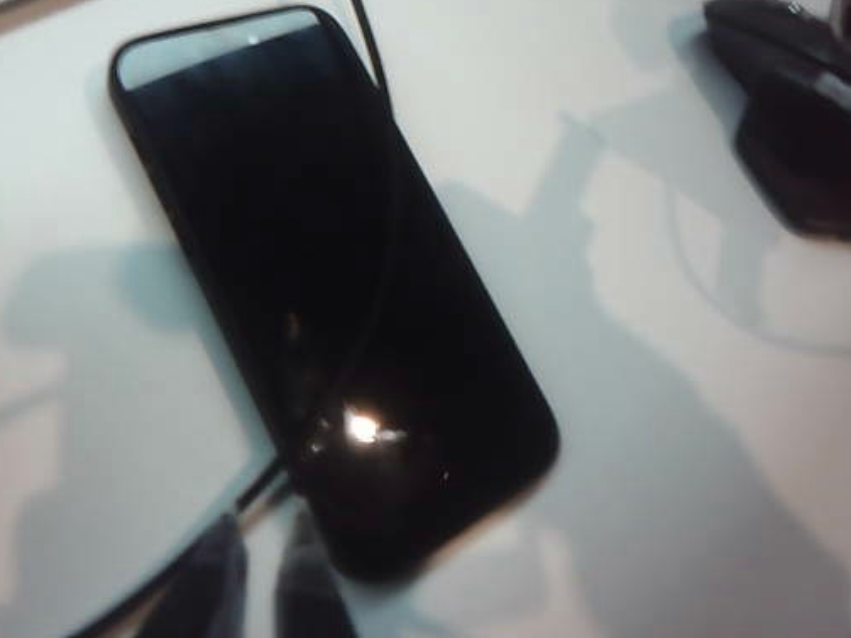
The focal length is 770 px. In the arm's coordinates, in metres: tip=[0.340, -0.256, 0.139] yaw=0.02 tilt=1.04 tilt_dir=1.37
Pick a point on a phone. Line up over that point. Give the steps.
Phone: at (405, 410)
Spot straight below the gripper: (143, 588)
Offset right in the image ~ 0.064 m
Offset up in the image ~ 0.047 m
Image right, in the arm's axes = (cos(yaw), sin(yaw)) = (cos(0.02), sin(0.02)) = (1.000, 0.020)
Image up, in the arm's axes = (-sin(yaw), cos(yaw)) = (-0.020, 1.000)
Move = offset right * image right + offset up * image up = 0.064 * (1.000, 0.020) + 0.047 * (-0.020, 1.000) = (0.063, 0.048) m
New position = tip + move = (0.340, -0.256) + (0.063, 0.048) = (0.403, -0.208) m
Distance to move = sqrt(0.063**2 + 0.048**2) = 0.079 m
Lined up to begin with (within 0.02 m)? 0.079 >= 0.02, so no
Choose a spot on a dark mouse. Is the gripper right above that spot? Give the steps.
Dark mouse: at (804, 131)
Spot straight below the gripper: (143, 588)
Offset right in the image ~ 0.237 m
Offset up in the image ~ 0.177 m
Image right, in the arm's axes = (cos(yaw), sin(yaw)) = (cos(0.02), sin(0.02)) = (1.000, 0.020)
Image up, in the arm's axes = (-sin(yaw), cos(yaw)) = (-0.020, 1.000)
Move = offset right * image right + offset up * image up = 0.237 * (1.000, 0.020) + 0.177 * (-0.020, 1.000) = (0.233, 0.182) m
New position = tip + move = (0.340, -0.256) + (0.233, 0.182) = (0.573, -0.074) m
Distance to move = sqrt(0.233**2 + 0.182**2) = 0.296 m
Lined up (within 0.02 m)? 0.296 >= 0.02, so no
